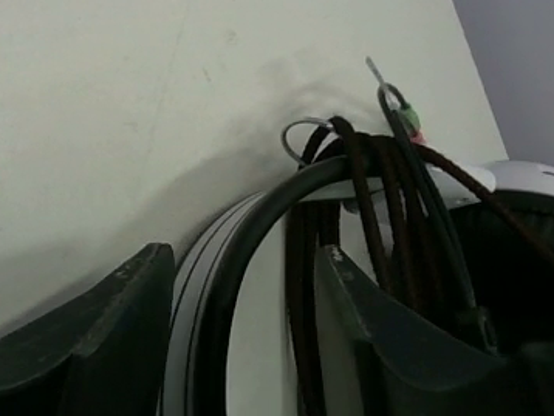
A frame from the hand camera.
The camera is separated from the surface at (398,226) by 17.8 cm.
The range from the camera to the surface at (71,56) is 16.1 cm.
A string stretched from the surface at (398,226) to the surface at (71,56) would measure 10.3 cm.
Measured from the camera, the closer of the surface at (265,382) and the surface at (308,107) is the surface at (265,382).
